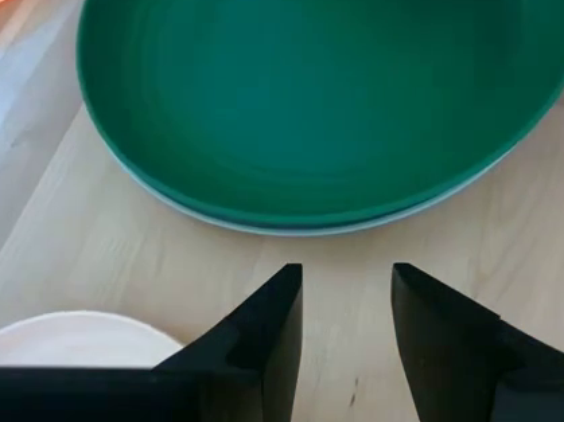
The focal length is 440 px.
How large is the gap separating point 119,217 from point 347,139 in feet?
0.43

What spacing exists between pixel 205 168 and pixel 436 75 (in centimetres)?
12.7

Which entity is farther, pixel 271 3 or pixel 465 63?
pixel 271 3

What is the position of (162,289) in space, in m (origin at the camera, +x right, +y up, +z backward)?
(-0.059, -0.039, -0.221)

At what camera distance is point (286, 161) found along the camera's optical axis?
0.722 ft

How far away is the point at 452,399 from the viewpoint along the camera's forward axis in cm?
7.1

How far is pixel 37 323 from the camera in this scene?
21.5 centimetres

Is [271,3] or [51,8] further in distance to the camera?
[51,8]

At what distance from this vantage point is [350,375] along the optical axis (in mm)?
190

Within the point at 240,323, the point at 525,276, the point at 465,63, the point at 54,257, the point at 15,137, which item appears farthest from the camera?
the point at 15,137

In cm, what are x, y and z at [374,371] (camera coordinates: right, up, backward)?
(4.1, -7.0, -18.9)

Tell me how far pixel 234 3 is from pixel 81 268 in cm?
17.6

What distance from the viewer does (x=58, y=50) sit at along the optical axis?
30.1cm

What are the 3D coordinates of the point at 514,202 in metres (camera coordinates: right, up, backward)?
(0.112, 0.004, -0.203)

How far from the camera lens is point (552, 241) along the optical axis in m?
0.19

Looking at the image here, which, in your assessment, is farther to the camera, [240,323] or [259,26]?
[259,26]

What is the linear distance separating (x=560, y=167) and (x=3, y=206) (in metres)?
0.30

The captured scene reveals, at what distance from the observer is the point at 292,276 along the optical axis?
9.6 cm

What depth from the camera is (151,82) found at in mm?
241

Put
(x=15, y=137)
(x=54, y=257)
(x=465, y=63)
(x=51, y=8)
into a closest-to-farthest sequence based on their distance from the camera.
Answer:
(x=465, y=63), (x=54, y=257), (x=15, y=137), (x=51, y=8)

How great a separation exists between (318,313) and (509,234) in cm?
9.7

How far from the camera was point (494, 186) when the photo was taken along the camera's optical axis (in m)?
0.21

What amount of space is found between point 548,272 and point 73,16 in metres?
0.34
